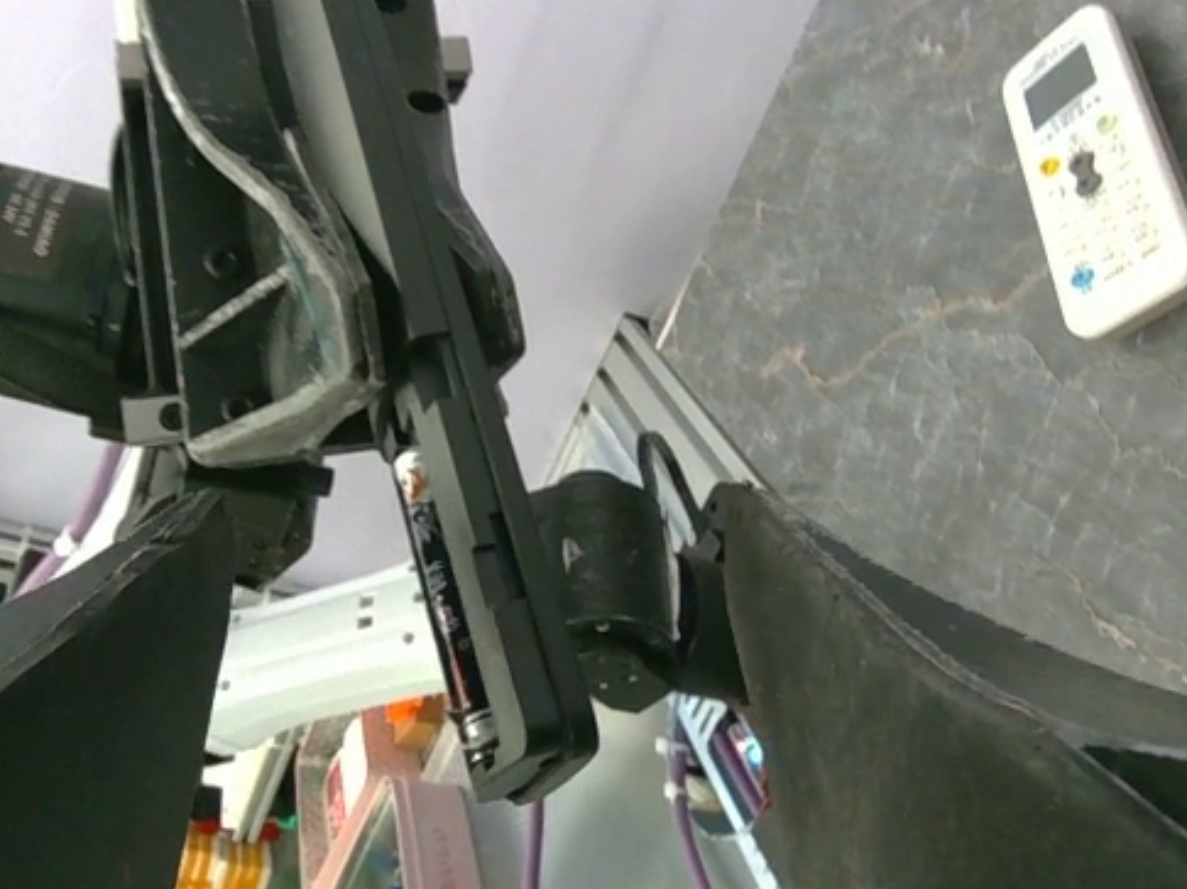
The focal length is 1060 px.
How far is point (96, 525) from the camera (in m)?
0.397
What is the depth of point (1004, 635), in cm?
9.2
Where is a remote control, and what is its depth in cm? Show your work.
Pixel: (1122, 233)
Edge pixels: (1030, 193), (1170, 150)
Span in pixels = √((1170 - 1030)² + (193 - 150)²) = 146 px
True span ≈ 4.9 cm
Distance from the camera = focal length · true span / span in pixels = 1060 · 4.9 / 146 = 35.6 cm
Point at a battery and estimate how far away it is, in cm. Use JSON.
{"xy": [466, 718], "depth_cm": 13.8}
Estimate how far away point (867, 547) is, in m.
0.467
